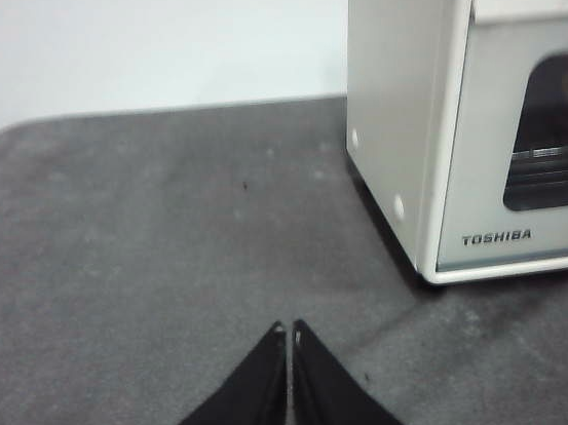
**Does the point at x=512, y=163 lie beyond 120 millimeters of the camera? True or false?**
True

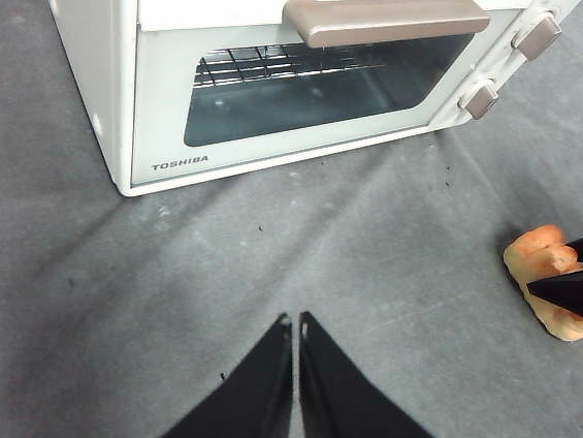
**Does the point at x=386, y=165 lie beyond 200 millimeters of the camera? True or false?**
True

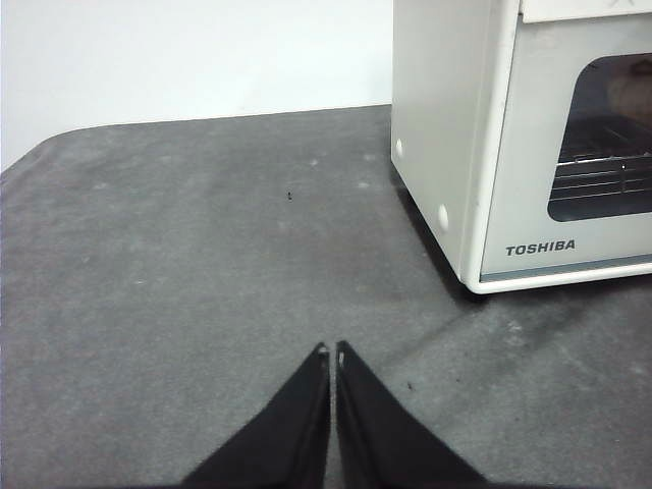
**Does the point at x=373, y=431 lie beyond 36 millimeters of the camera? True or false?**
True

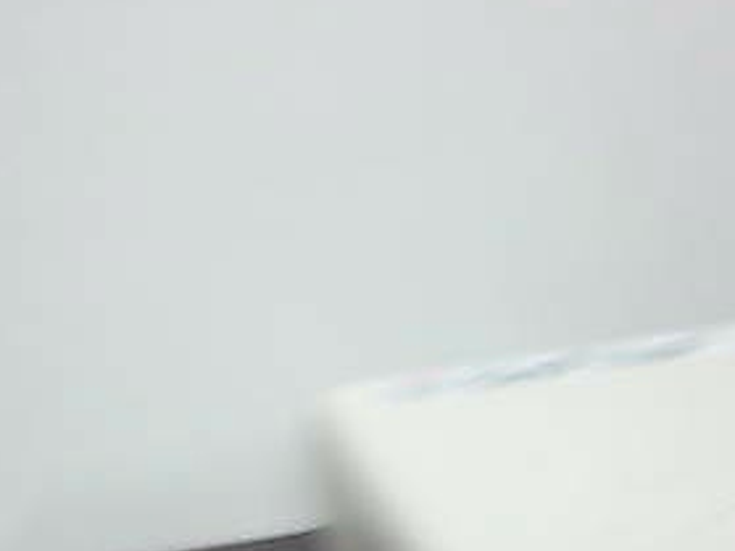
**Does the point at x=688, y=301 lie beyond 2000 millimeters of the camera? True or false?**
False

